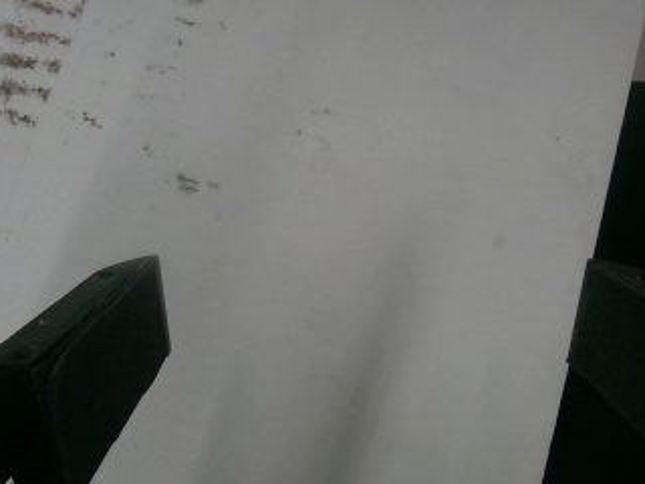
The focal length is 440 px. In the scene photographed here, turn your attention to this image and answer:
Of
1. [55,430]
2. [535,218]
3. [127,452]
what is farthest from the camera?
[535,218]

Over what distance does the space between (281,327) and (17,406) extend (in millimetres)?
109

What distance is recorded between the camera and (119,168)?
165 mm

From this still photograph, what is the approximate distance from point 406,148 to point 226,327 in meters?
0.10

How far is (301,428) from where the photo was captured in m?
0.16

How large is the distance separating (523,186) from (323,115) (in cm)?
8.6

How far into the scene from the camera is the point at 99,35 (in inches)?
6.69

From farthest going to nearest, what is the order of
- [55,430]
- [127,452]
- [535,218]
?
[535,218]
[127,452]
[55,430]

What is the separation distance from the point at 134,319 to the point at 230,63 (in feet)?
0.41

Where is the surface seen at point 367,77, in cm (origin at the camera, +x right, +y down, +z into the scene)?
(1.9, -6.7, 17.8)

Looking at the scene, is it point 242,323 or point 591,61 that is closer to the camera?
point 242,323

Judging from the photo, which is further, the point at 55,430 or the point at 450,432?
the point at 450,432

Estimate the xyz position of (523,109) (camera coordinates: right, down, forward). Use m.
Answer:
(0.084, -0.055, 0.182)

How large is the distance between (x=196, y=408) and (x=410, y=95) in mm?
147

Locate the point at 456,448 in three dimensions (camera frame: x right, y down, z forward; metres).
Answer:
(0.051, 0.079, 0.166)

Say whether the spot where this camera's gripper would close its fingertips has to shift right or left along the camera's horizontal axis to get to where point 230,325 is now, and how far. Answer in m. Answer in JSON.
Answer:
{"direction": "left", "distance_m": 0.044}

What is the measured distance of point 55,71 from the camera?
167mm

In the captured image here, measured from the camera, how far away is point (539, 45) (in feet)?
0.61

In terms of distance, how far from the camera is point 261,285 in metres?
0.17

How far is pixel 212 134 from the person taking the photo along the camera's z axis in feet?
0.56

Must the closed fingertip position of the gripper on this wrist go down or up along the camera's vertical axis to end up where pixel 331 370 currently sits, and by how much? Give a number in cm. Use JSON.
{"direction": "down", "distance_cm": 4.1}

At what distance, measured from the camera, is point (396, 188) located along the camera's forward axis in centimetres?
17.4

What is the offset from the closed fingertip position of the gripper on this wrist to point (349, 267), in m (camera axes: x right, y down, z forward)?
(0.001, 0.002, 0.056)

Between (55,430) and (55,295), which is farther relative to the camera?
(55,295)

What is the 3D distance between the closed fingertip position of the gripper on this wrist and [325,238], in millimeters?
57

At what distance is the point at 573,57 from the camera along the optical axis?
0.19m
